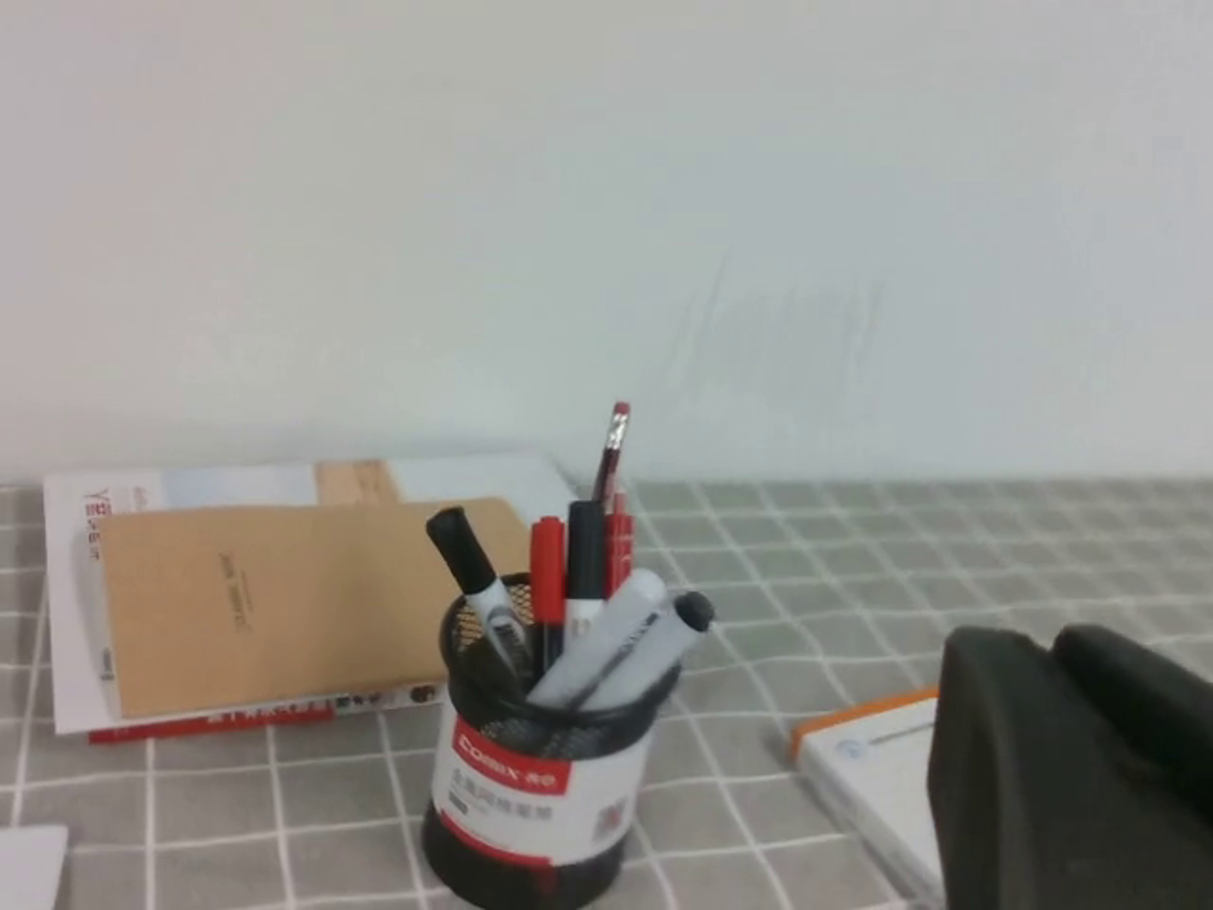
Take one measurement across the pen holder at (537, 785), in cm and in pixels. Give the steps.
Physical size: about 7.9 cm
Edges: (438, 742), (634, 801)
Apparent size = sqrt((634 - 438)^2 + (801 - 742)^2) = 205 px
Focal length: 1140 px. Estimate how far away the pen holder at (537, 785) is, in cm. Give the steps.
Distance = focal length * physical size / apparent size = 1140 * 7.9 / 205 = 43.9 cm
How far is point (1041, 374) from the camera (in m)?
0.827
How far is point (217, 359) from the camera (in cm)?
64.8
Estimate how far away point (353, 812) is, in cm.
48.0
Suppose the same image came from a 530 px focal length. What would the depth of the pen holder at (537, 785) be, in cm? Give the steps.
Distance = focal length * physical size / apparent size = 530 * 7.9 / 205 = 20.4 cm
